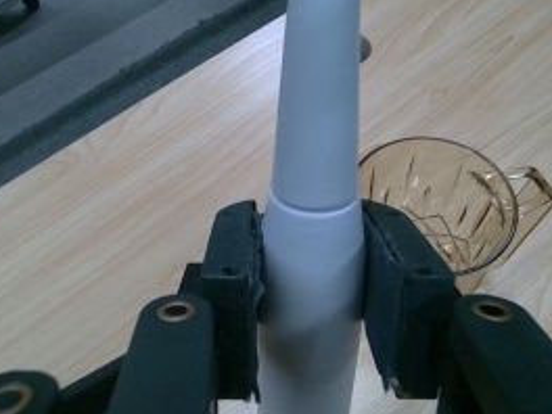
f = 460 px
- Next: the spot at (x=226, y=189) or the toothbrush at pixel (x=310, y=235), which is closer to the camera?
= toothbrush at pixel (x=310, y=235)
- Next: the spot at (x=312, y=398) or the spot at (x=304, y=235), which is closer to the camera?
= spot at (x=304, y=235)
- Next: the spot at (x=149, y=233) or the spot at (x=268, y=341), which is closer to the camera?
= spot at (x=268, y=341)
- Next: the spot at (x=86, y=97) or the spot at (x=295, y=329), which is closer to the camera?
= spot at (x=295, y=329)
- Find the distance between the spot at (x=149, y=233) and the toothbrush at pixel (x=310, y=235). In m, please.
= 0.268
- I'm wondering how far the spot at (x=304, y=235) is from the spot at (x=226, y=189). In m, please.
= 0.268
